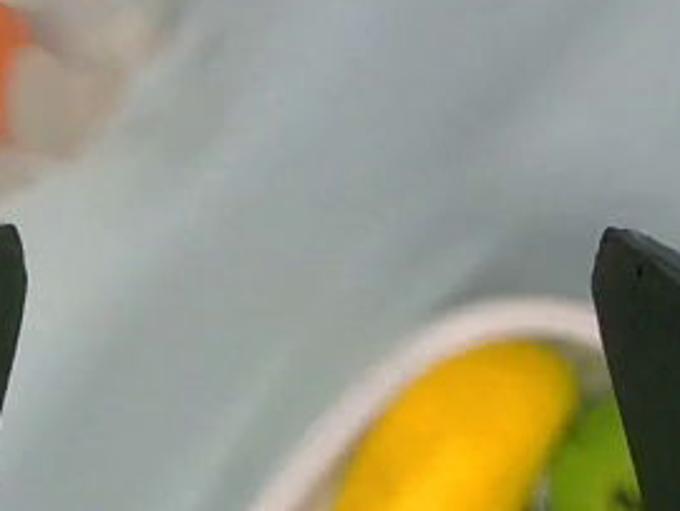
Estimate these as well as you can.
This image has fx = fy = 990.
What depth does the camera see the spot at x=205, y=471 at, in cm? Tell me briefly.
The camera is separated from the spot at x=205, y=471 by 43.1 cm.
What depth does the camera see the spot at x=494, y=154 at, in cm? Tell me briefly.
The camera is separated from the spot at x=494, y=154 by 40.1 cm.
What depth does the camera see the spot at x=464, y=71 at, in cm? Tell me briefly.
The camera is separated from the spot at x=464, y=71 by 39.8 cm.
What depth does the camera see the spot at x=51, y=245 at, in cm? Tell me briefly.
The camera is separated from the spot at x=51, y=245 by 42.5 cm.
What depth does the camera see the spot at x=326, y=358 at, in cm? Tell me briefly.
The camera is separated from the spot at x=326, y=358 by 41.9 cm.
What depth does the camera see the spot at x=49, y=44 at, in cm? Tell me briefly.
The camera is separated from the spot at x=49, y=44 by 41.4 cm.
